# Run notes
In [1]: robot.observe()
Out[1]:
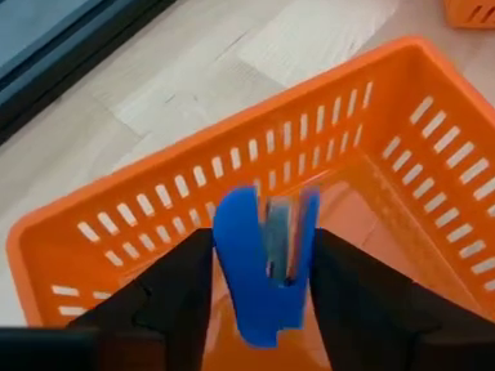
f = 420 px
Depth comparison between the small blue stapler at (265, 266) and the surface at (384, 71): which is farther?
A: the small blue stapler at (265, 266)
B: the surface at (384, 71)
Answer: B
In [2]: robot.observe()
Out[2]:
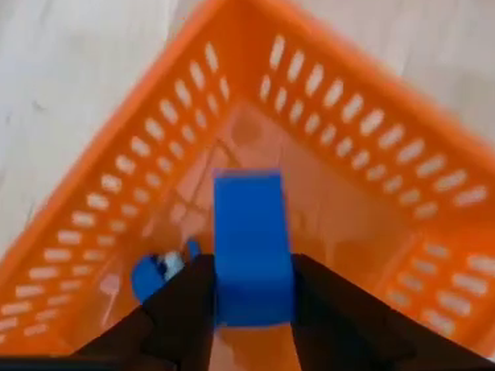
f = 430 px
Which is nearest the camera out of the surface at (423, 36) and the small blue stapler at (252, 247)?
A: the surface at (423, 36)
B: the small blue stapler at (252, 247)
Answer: B
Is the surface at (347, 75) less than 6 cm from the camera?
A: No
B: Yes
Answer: A
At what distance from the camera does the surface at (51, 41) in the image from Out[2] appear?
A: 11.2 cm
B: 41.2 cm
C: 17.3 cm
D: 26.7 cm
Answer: C
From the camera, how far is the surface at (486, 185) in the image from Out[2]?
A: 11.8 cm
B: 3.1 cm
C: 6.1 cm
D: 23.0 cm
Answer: A
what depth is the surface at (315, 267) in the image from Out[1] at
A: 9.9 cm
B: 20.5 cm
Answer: A
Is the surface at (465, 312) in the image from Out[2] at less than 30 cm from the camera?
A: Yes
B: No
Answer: A
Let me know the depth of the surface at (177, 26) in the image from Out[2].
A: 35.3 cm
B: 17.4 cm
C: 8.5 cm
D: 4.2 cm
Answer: B
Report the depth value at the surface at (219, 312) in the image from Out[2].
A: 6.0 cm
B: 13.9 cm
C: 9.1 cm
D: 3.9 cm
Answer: C
